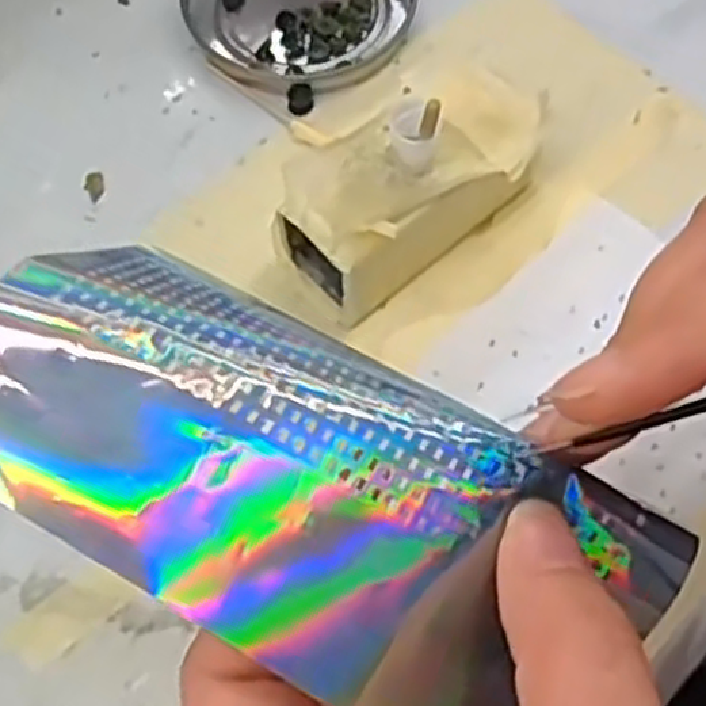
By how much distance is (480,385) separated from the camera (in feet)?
0.95

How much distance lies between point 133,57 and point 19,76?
0.04m

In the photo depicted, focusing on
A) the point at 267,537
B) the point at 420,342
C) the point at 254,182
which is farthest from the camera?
the point at 254,182

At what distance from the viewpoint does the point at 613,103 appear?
1.084ft

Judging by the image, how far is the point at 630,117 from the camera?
32.9 cm

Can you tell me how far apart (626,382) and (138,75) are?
24.4cm

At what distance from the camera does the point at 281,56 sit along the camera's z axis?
350 millimetres

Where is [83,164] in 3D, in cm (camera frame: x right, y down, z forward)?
(-8.6, -6.0, 33.1)

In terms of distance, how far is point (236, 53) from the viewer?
0.35 m

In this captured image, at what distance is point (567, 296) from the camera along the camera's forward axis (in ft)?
0.99

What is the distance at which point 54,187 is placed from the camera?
32.7 cm

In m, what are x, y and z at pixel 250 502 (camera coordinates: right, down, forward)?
(-0.016, 0.023, 0.160)

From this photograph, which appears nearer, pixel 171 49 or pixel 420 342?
pixel 420 342

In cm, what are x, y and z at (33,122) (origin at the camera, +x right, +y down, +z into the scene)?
(-10.4, -7.5, 33.9)

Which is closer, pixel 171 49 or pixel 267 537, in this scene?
pixel 267 537

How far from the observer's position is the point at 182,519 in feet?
0.51

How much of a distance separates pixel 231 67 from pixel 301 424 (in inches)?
8.31

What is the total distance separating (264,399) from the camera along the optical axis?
0.17 metres

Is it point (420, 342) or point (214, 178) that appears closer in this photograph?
point (420, 342)

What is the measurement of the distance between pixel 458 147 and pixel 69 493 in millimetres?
172

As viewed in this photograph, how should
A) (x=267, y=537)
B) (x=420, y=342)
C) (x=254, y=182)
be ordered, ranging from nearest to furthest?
(x=267, y=537) → (x=420, y=342) → (x=254, y=182)

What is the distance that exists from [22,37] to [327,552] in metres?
0.27

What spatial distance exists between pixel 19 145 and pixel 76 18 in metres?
0.06
